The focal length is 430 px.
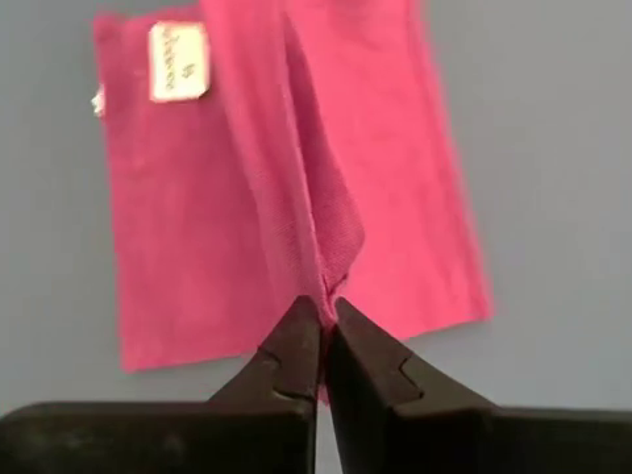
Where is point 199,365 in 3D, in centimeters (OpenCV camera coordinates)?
(-7.0, 7.6, 25.1)

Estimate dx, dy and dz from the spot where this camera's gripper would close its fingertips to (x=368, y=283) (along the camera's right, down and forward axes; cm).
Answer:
(2.8, 0.9, 15.3)

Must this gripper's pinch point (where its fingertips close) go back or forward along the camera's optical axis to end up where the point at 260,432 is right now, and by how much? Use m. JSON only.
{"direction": "back", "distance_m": 0.074}

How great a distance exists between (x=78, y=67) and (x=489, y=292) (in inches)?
11.73

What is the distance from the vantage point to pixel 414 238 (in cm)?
27.1

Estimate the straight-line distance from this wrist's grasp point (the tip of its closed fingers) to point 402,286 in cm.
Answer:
16.4

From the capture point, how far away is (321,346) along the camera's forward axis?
0.268 ft

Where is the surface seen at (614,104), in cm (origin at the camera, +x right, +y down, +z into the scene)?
(19.6, -8.7, 29.6)

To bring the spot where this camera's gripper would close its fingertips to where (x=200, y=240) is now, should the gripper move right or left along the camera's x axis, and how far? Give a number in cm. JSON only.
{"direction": "left", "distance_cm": 7.3}

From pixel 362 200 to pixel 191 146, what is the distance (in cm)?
11.2

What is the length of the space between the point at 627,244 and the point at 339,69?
215 mm

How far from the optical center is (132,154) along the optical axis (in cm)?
26.2

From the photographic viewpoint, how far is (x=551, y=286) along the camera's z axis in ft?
0.909

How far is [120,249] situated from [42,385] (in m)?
0.092

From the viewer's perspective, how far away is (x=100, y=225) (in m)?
0.256

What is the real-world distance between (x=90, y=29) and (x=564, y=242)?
1.101 ft

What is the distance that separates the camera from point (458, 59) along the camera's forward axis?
291 mm

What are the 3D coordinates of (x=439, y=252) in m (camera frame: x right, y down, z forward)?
(0.075, 0.009, 0.271)

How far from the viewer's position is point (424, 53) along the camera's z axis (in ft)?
0.948

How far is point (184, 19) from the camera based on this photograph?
276 millimetres

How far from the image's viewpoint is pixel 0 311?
0.244 meters

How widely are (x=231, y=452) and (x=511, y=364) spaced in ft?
0.886
